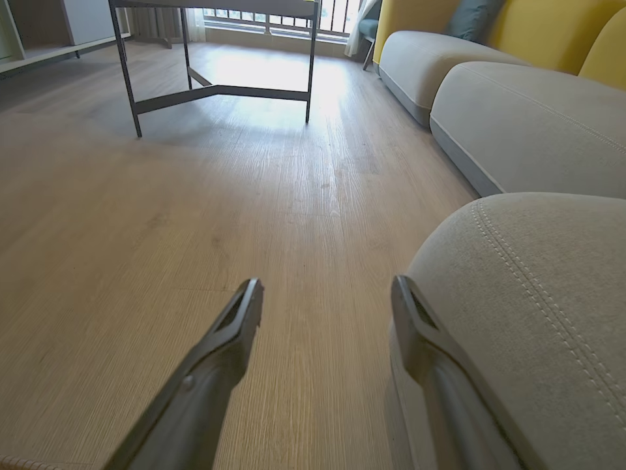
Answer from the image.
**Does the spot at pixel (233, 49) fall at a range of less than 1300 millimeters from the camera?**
no

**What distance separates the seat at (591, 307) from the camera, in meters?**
Somewhere near 0.196 meters.

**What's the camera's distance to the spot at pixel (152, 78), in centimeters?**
It's roughly 186.8 centimeters from the lens.

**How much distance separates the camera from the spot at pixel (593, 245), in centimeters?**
23.6 centimeters or so.

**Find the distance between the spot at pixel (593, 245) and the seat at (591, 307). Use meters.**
Estimated: 0.067 meters.

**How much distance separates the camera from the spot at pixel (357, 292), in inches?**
26.4 inches or so.

